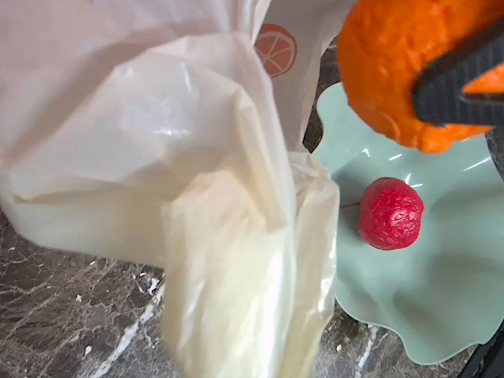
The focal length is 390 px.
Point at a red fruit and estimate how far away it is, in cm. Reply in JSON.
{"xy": [391, 206], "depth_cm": 31.2}
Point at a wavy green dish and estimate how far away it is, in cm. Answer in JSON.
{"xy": [434, 291], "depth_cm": 34.7}
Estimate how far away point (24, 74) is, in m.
0.08
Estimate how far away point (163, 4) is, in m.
0.09
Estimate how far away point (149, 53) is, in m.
0.08
